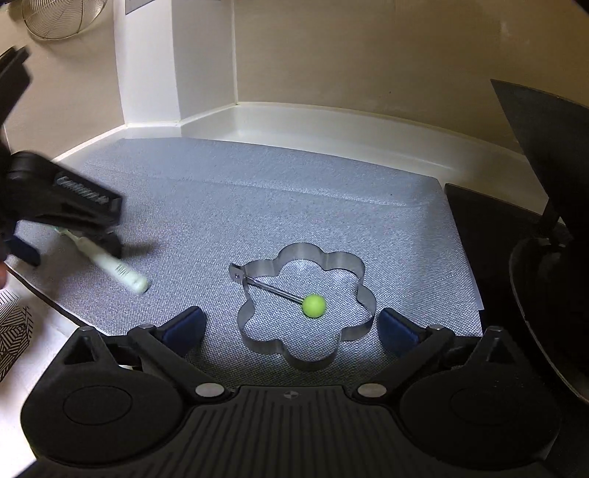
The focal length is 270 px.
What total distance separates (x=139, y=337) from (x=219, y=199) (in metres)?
0.186

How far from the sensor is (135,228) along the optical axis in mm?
216

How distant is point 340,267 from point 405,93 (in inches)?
12.45

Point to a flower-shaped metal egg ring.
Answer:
(331,257)

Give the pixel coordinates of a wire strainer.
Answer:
[55, 18]

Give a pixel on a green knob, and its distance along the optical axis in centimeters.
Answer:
(314, 305), 15.3 centimeters

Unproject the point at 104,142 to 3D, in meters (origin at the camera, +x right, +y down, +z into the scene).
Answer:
(-0.316, -0.173, 0.363)

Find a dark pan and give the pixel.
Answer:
(544, 257)

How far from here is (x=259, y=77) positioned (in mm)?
417

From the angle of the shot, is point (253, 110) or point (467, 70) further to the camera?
point (253, 110)

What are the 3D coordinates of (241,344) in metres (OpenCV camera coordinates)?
(-0.025, 0.048, 0.126)

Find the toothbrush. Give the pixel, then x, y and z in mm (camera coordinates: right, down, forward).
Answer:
[117,270], at (-130, 19, 176)

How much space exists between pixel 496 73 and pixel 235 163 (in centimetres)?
39.3

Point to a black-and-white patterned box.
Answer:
[11, 331]

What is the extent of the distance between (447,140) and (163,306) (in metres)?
0.407

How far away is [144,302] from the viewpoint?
0.157 meters

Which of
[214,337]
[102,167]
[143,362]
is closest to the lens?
[143,362]

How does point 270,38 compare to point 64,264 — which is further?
point 270,38

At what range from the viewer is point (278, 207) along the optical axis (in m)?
0.239

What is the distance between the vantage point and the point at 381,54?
0.320 meters

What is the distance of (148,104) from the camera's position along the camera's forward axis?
0.360m

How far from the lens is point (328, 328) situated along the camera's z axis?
0.145m

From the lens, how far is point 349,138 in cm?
40.5
